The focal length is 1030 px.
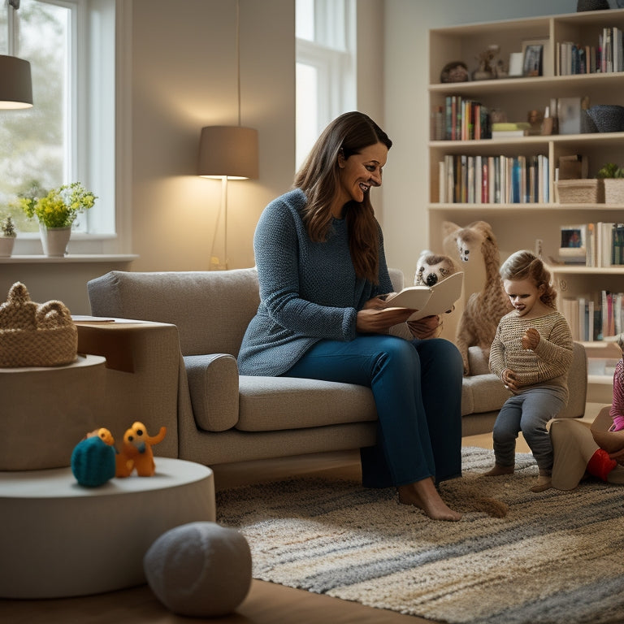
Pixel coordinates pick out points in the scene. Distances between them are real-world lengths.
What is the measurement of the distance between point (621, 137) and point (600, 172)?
8.1 inches

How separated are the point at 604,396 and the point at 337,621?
140 inches

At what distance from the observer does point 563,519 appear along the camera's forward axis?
9.19 ft

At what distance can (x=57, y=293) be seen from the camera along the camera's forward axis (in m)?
3.99

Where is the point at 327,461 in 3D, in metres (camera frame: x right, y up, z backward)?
(0.05, -0.45, -3.09)

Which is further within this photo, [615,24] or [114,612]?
[615,24]

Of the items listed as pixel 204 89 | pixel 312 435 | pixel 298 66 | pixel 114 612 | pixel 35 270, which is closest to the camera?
pixel 114 612

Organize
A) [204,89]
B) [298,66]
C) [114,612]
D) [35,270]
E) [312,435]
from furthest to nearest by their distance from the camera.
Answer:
[298,66], [204,89], [35,270], [312,435], [114,612]

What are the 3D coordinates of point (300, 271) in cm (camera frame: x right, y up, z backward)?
(-4, 12, -308)

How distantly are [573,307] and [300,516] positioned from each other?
289 cm

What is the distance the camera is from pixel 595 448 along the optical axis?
329 cm

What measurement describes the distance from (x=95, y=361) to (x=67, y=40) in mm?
2271

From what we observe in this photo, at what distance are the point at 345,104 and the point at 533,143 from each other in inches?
43.2

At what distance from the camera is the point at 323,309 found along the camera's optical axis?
9.73 feet

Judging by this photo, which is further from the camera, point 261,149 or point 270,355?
point 261,149

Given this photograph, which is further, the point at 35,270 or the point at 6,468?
the point at 35,270

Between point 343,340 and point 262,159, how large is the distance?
7.52ft

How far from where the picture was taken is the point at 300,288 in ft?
10.1

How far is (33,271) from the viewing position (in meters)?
3.88

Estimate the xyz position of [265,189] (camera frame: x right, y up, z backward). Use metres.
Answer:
(-0.23, 0.61, -5.11)

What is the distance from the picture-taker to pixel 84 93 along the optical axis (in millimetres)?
4340

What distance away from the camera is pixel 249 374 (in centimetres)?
315

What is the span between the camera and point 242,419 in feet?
9.20
